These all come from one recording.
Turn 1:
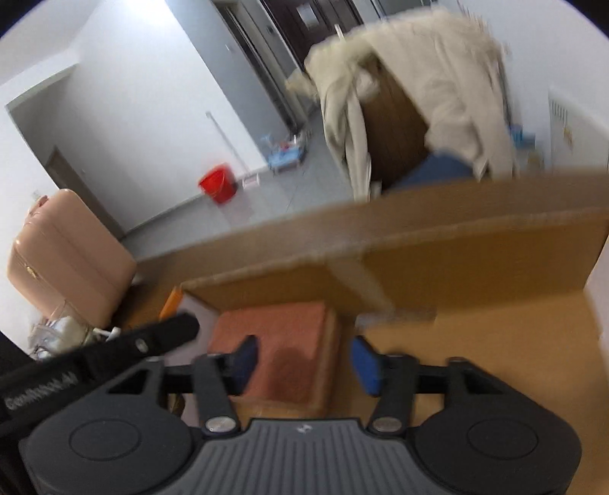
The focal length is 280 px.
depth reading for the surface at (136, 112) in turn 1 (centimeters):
217
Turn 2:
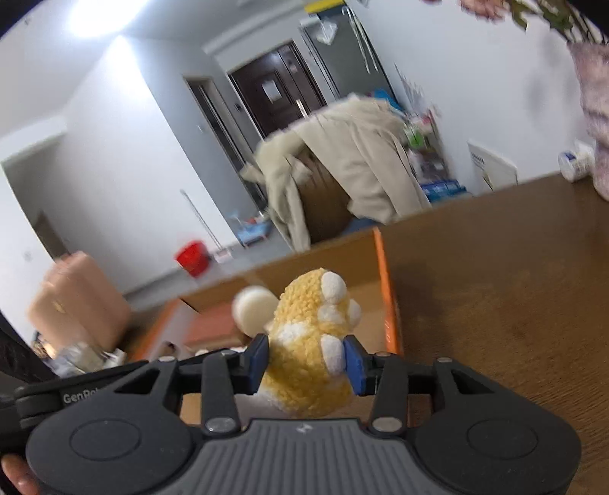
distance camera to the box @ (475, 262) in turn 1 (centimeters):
14
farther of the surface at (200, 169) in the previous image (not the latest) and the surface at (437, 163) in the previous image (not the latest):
surface at (200, 169) in the previous image (not the latest)
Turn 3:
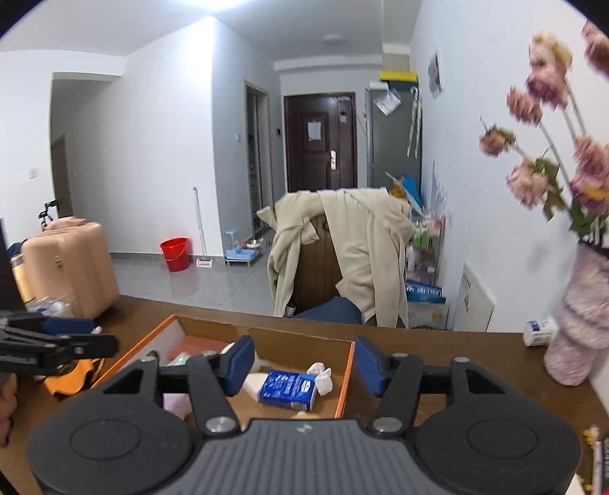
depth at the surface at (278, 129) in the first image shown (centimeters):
281
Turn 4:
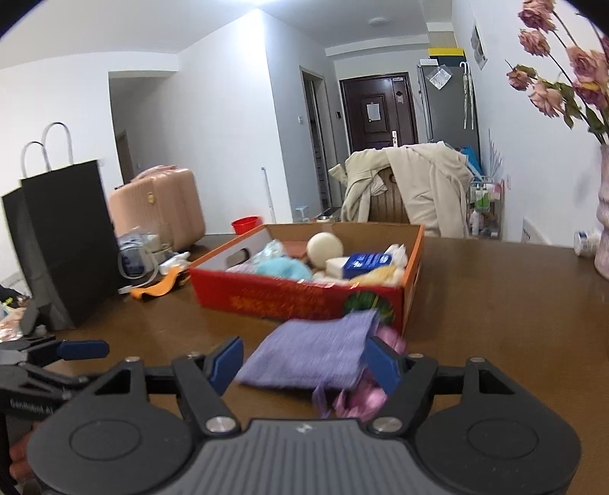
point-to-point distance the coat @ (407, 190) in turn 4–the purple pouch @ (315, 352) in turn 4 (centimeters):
96
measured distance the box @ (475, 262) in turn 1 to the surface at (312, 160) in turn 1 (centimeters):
248
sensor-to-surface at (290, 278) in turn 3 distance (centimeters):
107
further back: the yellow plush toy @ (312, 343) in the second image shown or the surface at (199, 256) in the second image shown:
surface at (199, 256) in the second image shown
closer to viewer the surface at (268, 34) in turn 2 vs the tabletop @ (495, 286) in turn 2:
tabletop @ (495, 286) in turn 2
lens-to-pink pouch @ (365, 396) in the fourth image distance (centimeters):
19
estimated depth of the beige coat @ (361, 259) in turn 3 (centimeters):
99
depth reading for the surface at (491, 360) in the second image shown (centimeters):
20
